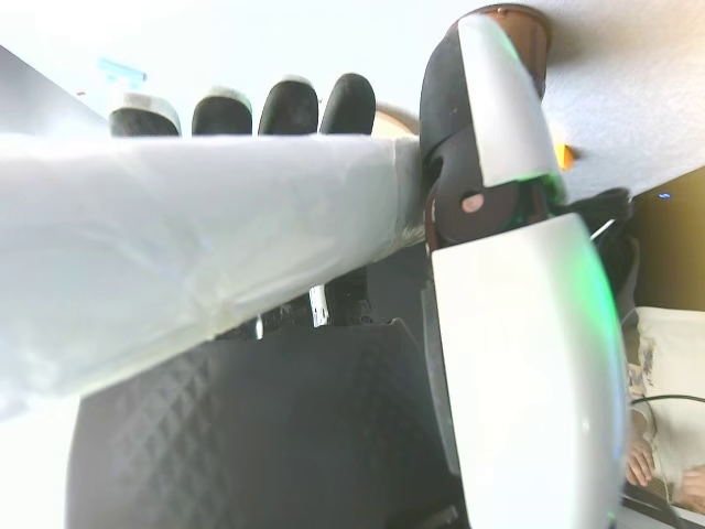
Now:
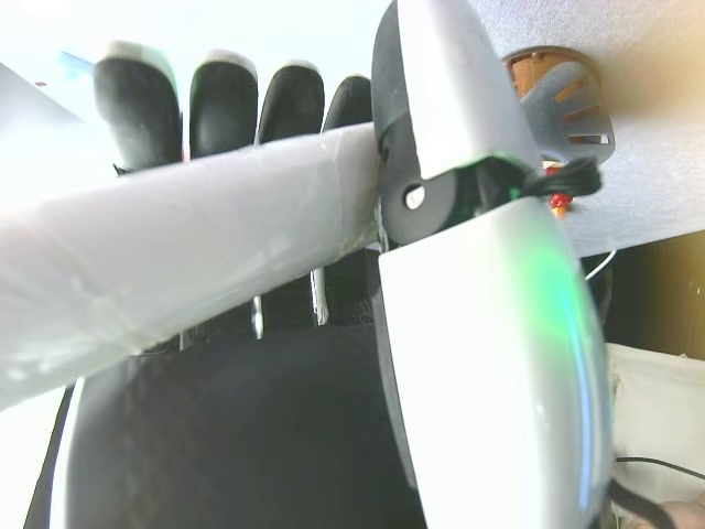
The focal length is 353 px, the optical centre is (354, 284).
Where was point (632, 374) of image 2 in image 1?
[666, 335]
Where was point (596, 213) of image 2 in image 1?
[604, 159]
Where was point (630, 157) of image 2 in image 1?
[625, 93]
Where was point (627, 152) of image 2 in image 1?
[621, 89]
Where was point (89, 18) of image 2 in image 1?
[126, 23]
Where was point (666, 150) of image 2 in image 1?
[658, 81]
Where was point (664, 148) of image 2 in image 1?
[656, 79]
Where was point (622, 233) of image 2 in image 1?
[632, 177]
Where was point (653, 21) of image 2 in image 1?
out of view
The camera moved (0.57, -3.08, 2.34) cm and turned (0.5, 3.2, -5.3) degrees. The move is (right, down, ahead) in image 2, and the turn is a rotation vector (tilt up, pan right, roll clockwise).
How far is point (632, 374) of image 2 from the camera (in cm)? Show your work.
Match in image 1: (666, 335)
Lens distortion: too large to triangulate
Estimated depth ~ 104.1 cm
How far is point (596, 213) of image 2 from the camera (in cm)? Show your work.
Match in image 1: (604, 159)
Lens distortion: too large to triangulate
Estimated depth ~ 32.2 cm
